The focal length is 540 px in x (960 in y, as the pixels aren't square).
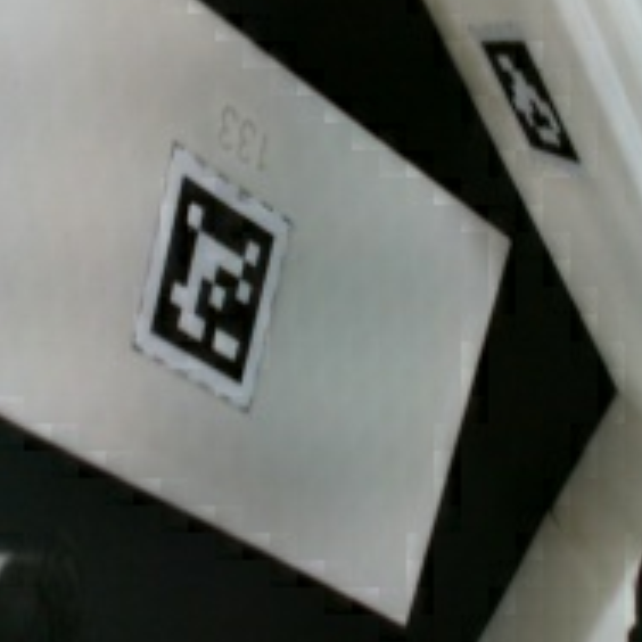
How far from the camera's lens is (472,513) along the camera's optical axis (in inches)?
6.58

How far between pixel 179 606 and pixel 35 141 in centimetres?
8.5

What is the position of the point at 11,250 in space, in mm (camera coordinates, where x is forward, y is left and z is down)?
(108, 61, -8)

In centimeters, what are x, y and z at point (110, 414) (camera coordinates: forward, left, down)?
(11.6, 4.4, 1.1)

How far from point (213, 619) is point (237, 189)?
81 mm

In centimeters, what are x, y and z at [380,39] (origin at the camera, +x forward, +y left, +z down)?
(14.0, -1.6, -4.2)

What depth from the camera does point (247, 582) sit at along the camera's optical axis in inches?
6.25

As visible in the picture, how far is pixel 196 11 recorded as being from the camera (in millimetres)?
106

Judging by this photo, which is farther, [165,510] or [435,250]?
[165,510]

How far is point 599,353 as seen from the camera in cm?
16.6

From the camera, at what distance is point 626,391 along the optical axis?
16.3 centimetres

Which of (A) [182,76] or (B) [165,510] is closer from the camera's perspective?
(A) [182,76]

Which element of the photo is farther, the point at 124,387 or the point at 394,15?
the point at 394,15

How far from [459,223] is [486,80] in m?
0.03

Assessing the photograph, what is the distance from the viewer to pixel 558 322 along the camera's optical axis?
16.2 cm

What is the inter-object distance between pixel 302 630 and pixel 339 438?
55 mm

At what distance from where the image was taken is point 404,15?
0.461 feet

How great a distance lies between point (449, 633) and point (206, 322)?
0.338ft

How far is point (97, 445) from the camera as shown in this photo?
0.12 meters

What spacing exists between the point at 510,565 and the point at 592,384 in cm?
4.1

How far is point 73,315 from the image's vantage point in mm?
111
